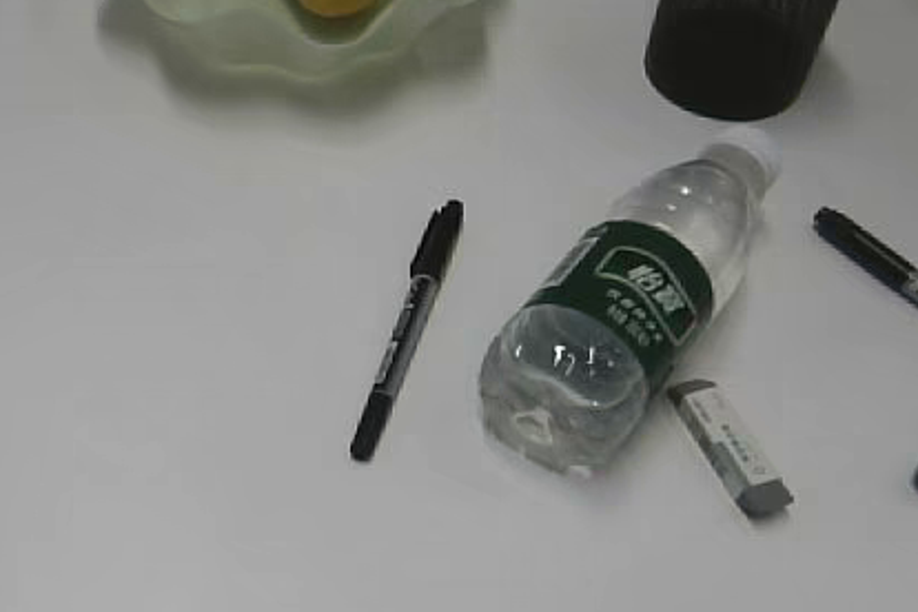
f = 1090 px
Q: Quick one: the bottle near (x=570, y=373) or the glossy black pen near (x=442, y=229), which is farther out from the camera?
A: The glossy black pen
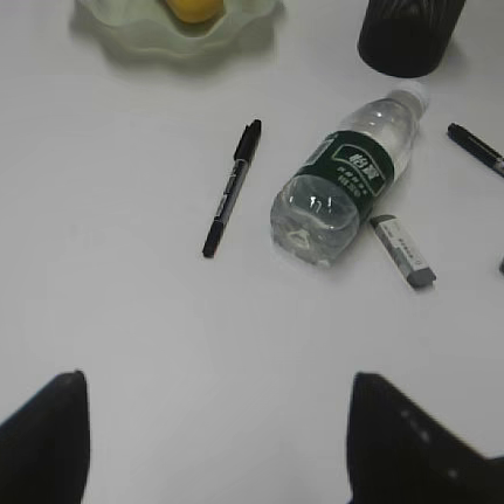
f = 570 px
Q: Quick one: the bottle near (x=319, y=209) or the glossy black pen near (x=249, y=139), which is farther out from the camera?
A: The glossy black pen
